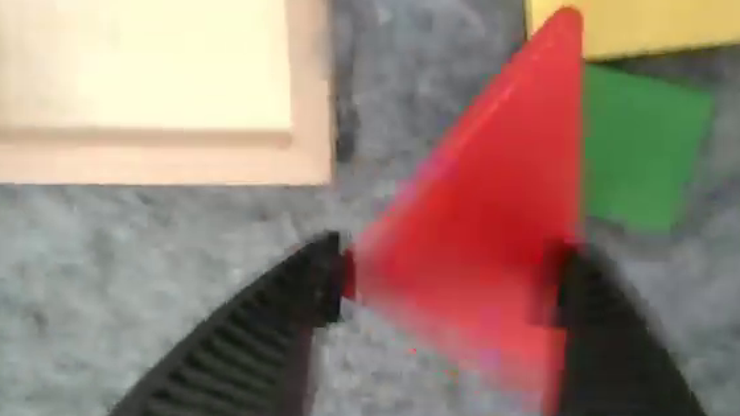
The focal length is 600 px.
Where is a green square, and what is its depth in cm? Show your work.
Pixel: (646, 124)
Opposite edges: (616, 221), (651, 80)
Size in pixels = √((651 - 616)² + (221 - 80)²) = 145 px
True size ≈ 3.6 cm
Distance from the camera = focal length × true size / size in pixels = 600 × 3.6 / 145 = 14.9 cm
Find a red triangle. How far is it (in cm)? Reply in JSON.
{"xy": [452, 267], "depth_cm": 11.8}
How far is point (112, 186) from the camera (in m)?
0.165
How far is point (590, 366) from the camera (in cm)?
9.0
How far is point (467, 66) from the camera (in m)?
0.154
